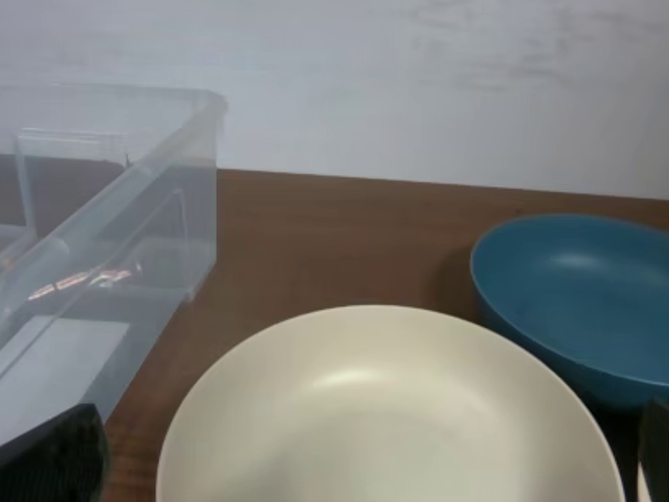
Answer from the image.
[request] What's the spacing between the jaw tips and the bowl at (377, 420) in centimeters?
[reply] 22.4 cm
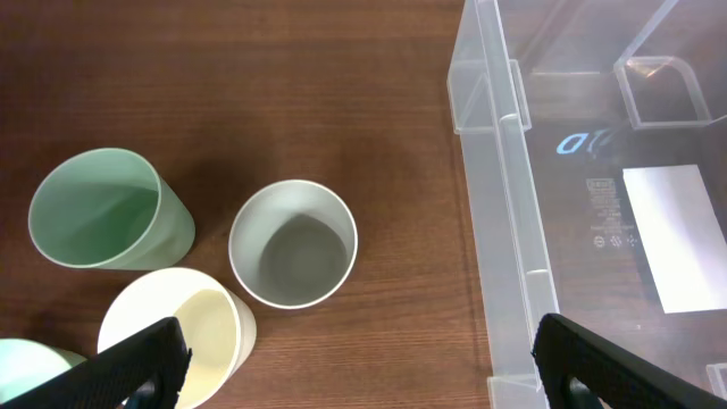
[request] What's the spacing between the jaw tips and the green cup at (109, 219) in centimeters?
[reply] 27.1 cm
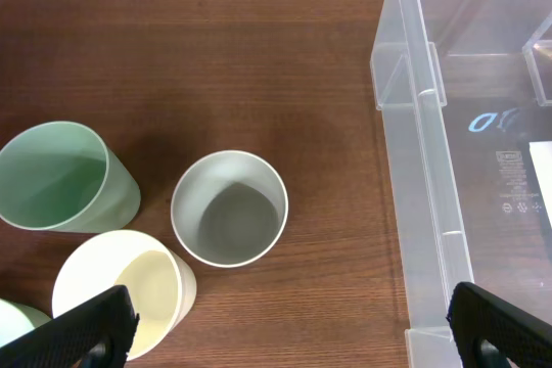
[request] What's the spacing between the jaw tips and the container at (497, 71) in centimeters?
[reply] 36.8 cm
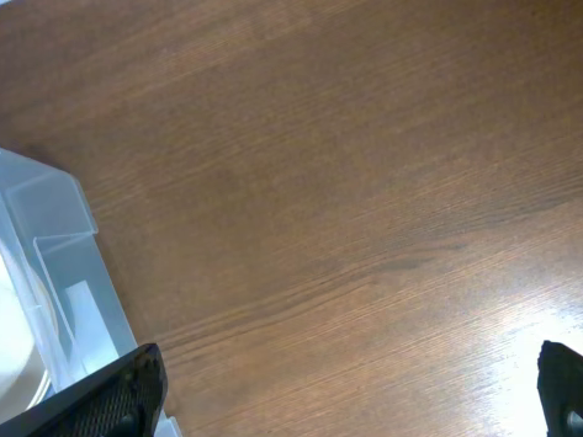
[request] What's the spacing between the jaw tips and the container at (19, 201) in centimeters?
[reply] 33.1 cm
